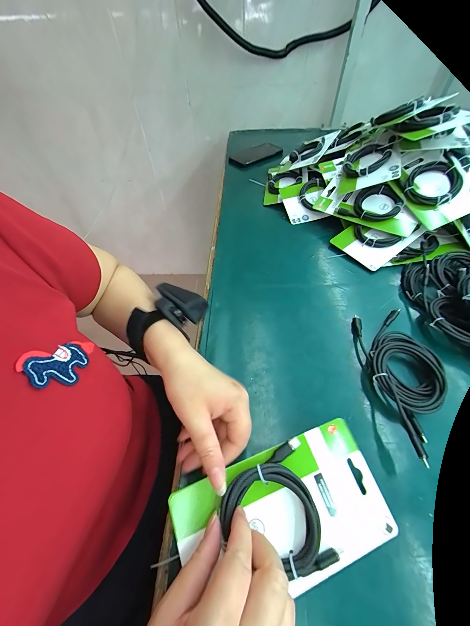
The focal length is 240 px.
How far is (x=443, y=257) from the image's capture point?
0.40m

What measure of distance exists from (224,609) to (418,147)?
639 millimetres

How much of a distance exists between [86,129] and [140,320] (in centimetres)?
120.7

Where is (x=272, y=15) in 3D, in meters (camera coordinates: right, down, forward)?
(0.154, -1.233, 1.006)

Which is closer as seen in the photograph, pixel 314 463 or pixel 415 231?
pixel 314 463

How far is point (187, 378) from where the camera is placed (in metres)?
0.22

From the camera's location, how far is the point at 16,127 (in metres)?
1.03

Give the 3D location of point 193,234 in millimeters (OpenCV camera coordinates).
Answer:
(-219, -419, 1290)

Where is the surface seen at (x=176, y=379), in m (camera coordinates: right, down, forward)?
(-0.054, 0.061, 0.223)

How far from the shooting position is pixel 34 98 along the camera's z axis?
3.173 feet

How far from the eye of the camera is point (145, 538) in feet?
1.10

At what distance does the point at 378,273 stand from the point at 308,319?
16.5 centimetres

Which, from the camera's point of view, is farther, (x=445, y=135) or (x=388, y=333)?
(x=445, y=135)

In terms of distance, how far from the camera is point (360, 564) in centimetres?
20.1

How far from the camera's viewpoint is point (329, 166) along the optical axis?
1.736 feet

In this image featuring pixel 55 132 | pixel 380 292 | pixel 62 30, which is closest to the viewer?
pixel 380 292

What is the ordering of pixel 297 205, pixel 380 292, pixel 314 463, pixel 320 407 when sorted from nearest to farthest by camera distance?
pixel 314 463
pixel 320 407
pixel 380 292
pixel 297 205

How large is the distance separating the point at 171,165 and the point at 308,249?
3.030 feet

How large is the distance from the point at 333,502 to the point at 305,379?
0.396 feet

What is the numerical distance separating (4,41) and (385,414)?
154.8 centimetres

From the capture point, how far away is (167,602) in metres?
0.16

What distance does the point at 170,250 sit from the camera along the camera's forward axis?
4.533ft

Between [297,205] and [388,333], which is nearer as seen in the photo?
[388,333]
